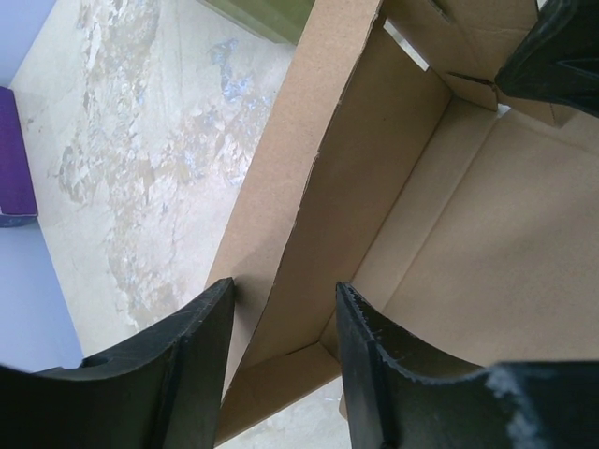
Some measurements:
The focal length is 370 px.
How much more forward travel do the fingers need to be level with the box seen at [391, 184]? Roughly 89 millimetres
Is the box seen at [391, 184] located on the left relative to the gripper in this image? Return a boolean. False
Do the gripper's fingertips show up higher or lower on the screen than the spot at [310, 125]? Lower
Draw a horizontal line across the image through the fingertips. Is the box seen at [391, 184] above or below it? Above
